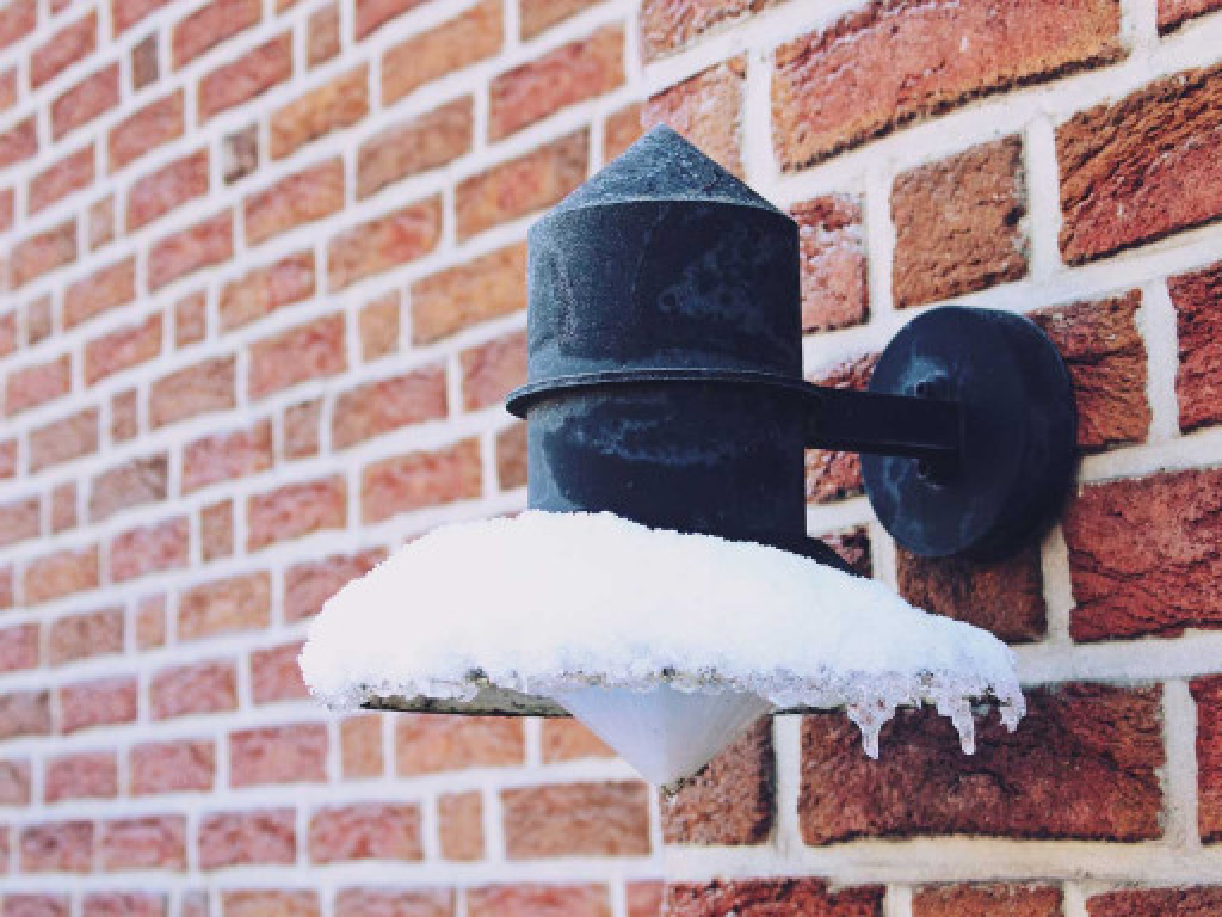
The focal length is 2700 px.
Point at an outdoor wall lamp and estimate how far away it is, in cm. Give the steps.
Position in the image: (710, 493)
Edge pixels: (309, 665), (1053, 349)
Apparent size = √((1053 - 309)² + (665 - 349)²) = 808 px
Actual size ≈ 31.4 cm
Depth = focal length · actual size / apparent size = 2700 · 31.4 / 808 = 104.9 cm
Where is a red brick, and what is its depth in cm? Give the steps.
Position in the image: (1001, 782)
Edge pixels: (805, 786), (1163, 758)
Apparent size = √((1163 - 805)² + (786 - 758)²) = 359 px
Actual size ≈ 15.6 cm
Depth = focal length · actual size / apparent size = 2700 · 15.6 / 359 = 117.3 cm
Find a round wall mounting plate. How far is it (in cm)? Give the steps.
Position in the image: (991, 435)
Edge pixels: (965, 555), (991, 311)
Apparent size = √((991 - 965)² + (555 - 311)²) = 245 px
Actual size ≈ 10.7 cm
Depth = focal length · actual size / apparent size = 2700 · 10.7 / 245 = 117.9 cm
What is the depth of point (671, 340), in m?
1.053
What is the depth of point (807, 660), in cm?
97.5
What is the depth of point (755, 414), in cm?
106.2
